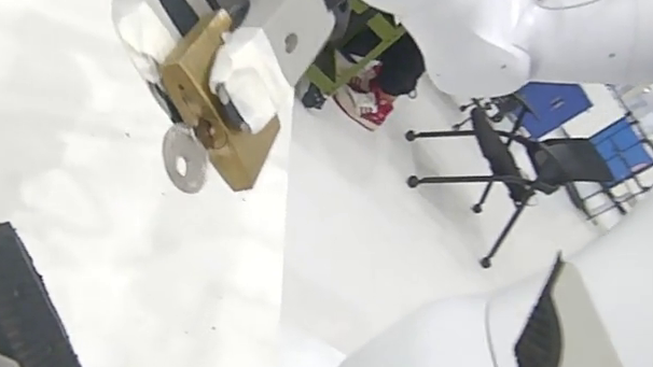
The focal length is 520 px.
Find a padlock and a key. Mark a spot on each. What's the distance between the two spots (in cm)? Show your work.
Padlock: pixel (218, 121), depth ≈ 14.3 cm
Key: pixel (182, 160), depth ≈ 13.6 cm
Gap in the image plane ≈ 1.5 cm
Depth gap = 14.3 - 13.6 = 0.7 cm
Distance = √(gap in the image plane² + depth gap²) = √(1.5² + 0.7²) = 1.7 cm
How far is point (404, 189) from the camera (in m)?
2.59
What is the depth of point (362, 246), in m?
2.01
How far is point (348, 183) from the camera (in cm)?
217.8
